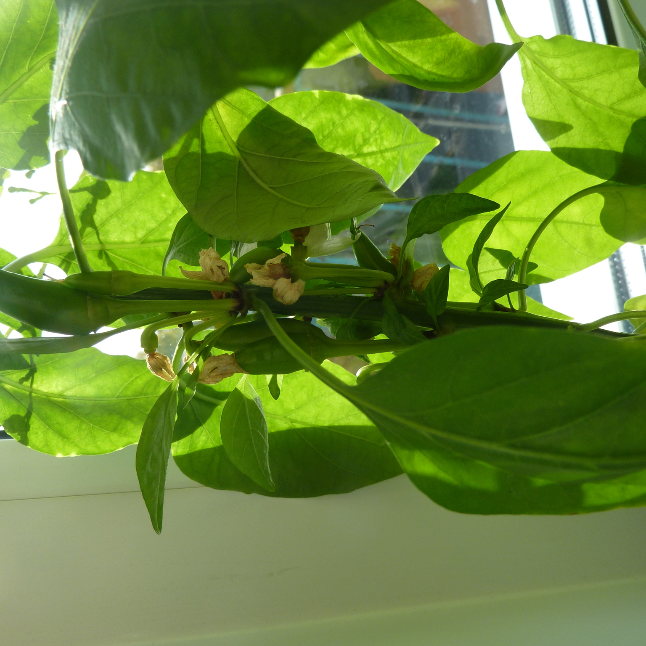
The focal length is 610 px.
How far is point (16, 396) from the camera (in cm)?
20.3
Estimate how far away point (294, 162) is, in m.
0.155
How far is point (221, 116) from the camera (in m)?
0.165
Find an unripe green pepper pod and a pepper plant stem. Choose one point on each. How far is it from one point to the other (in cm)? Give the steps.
Unripe green pepper pod: pixel (137, 283), depth ≈ 14.6 cm
Pepper plant stem: pixel (70, 214), depth ≈ 15.5 cm
Gap in the image plane ≈ 2.7 cm
Depth gap = 15.5 − 14.6 = 0.9 cm
Distance = √(gap in the image plane² + depth gap²) = √(2.7² + 0.9²) = 2.8 cm
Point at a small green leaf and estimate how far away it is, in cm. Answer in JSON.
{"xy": [265, 174], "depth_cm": 15.9}
